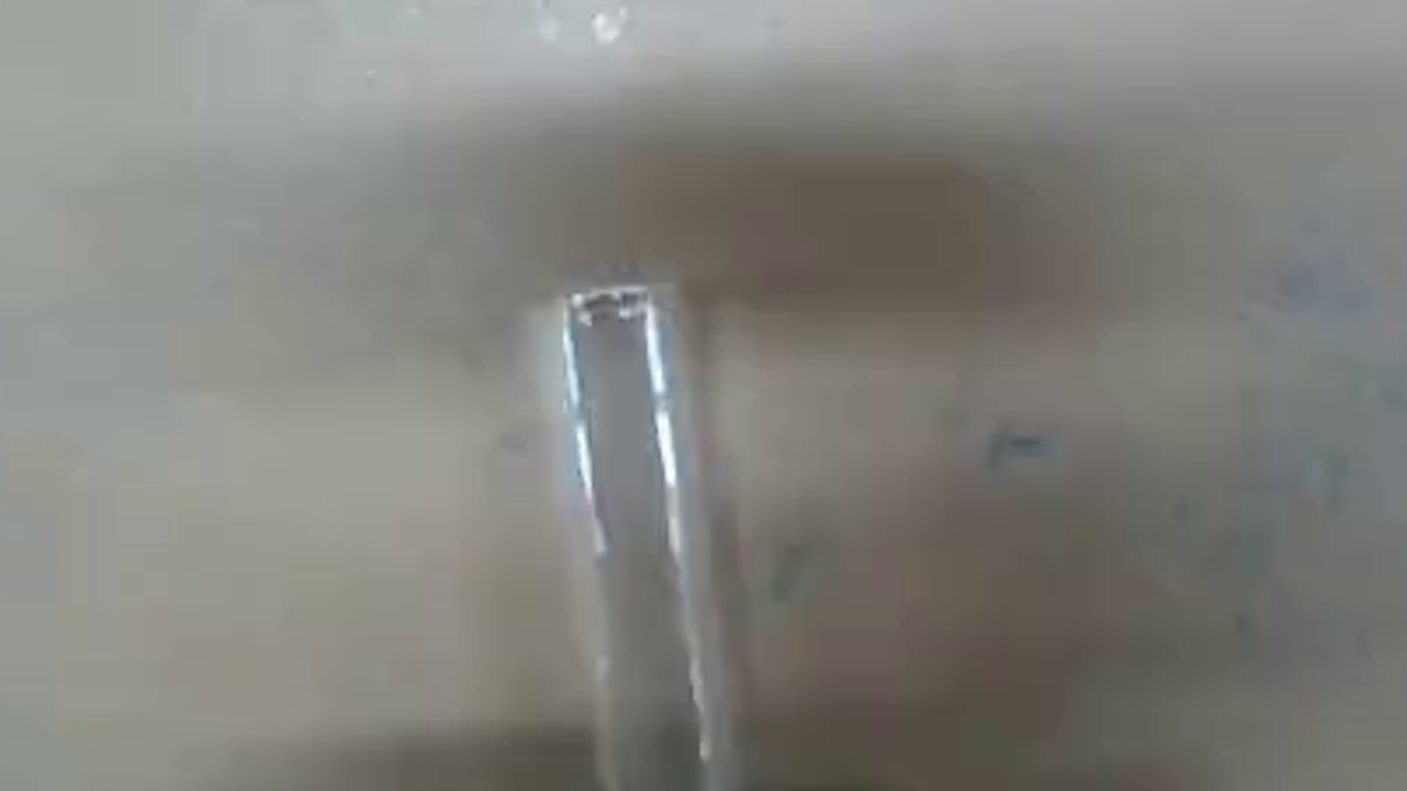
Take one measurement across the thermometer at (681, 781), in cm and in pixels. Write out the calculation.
Real size ≈ 1.8 cm
Opposite edges: (603, 790), (738, 775)
Size in pixels = √((738 - 603)² + (790 - 775)²) = 136 px
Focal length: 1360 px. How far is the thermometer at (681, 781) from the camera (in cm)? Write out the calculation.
Distance from the camera = focal length · real size / size in pixels = 1360 · 1.8 / 136 = 18.0 cm
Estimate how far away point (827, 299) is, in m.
0.165
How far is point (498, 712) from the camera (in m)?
0.177
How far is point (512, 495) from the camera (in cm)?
17.1
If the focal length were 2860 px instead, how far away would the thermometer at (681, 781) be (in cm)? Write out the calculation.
Distance from the camera = focal length · real size / size in pixels = 2860 · 1.8 / 136 = 37.9 cm
